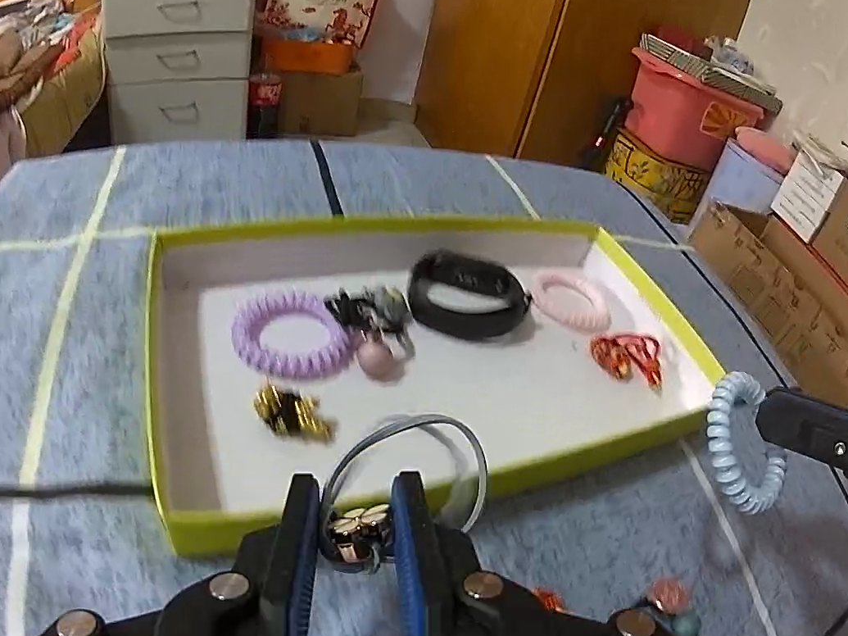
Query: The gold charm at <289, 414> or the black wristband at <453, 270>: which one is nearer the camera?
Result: The gold charm.
